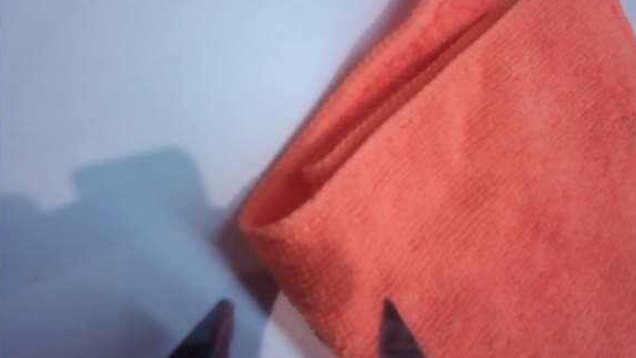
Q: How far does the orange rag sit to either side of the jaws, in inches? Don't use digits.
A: Right: two inches.
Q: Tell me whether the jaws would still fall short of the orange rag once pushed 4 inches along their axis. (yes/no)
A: No.
